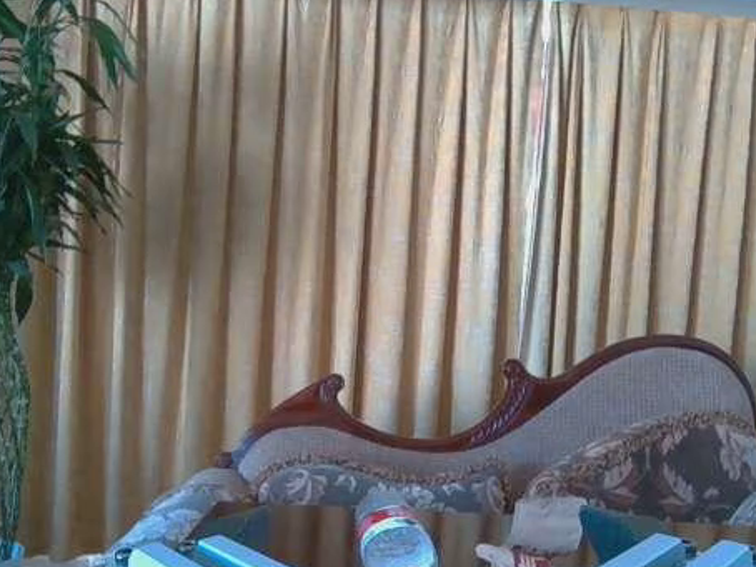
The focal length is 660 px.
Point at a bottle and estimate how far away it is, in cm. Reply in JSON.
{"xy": [397, 546], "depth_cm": 61.9}
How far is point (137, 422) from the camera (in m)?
2.518
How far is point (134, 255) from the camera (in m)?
2.486
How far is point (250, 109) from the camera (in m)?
2.483
